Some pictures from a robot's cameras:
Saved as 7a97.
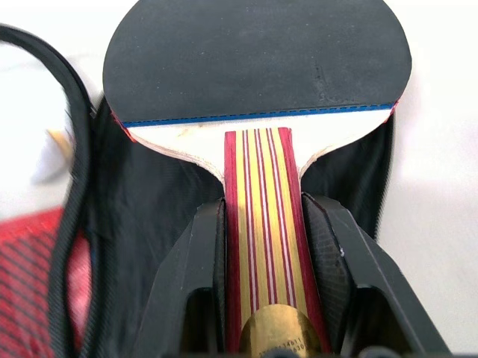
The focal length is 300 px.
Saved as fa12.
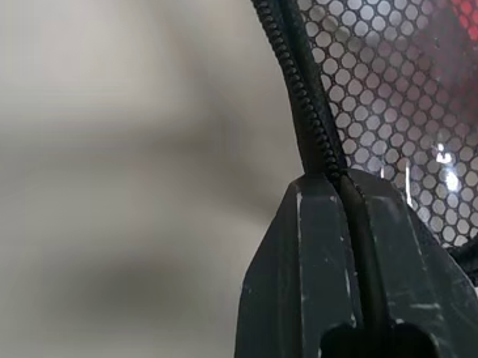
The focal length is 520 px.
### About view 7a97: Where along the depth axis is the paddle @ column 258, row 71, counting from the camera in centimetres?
12.6

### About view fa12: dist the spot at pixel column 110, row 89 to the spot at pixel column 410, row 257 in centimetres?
8.5

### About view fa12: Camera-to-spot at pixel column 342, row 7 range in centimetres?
11.2

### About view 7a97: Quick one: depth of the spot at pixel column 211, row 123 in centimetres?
11.8

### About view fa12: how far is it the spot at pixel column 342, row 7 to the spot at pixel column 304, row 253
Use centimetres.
6.7

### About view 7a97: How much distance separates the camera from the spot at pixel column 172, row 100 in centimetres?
12.3

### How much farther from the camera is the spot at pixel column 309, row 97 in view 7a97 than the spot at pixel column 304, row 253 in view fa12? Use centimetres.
5.2

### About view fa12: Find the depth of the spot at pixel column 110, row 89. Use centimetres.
12.5

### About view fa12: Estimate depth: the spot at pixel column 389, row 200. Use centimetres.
7.6

